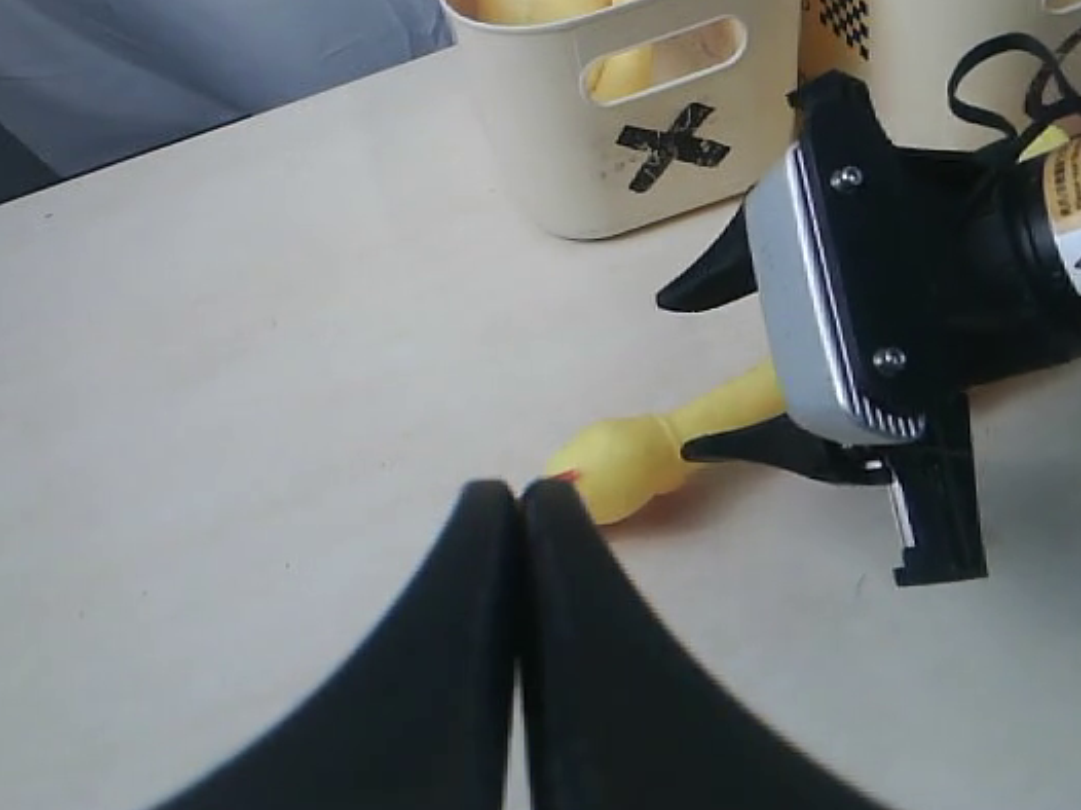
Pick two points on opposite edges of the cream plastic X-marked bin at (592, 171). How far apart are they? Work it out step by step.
Real size ≈ 16.2 cm
Edge pixels: (455, 35), (796, 35)
Size in the image = 796 − 455 = 341 px
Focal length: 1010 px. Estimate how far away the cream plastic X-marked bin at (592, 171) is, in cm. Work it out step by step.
Distance = focal length × real size / size in the image = 1010 × 16.2 / 341 = 48.0 cm
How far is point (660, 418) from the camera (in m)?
0.399
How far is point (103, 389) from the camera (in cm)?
54.7
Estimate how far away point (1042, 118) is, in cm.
47.4
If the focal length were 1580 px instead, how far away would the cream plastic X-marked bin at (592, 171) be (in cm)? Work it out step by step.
Distance = focal length × real size / size in the image = 1580 × 16.2 / 341 = 75.1 cm
